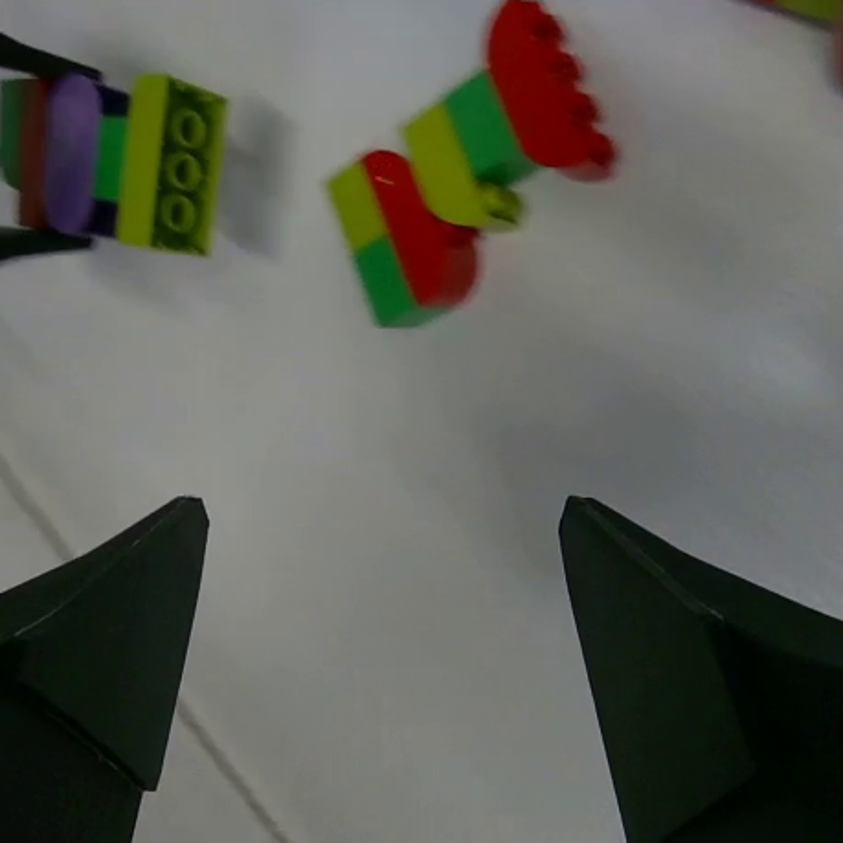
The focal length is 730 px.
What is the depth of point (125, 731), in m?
0.104
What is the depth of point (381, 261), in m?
0.275
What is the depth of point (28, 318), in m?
0.458
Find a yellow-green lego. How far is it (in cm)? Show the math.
Location: (168, 204)
Opposite edges: (163, 248), (180, 81)
Apparent size = √((180 − 163)² + (248 − 81)²) = 168 px
Real size ≈ 6.1 cm
Depth = focal length × real size ÷ apparent size = 730 × 6.1 ÷ 168 = 26.5 cm
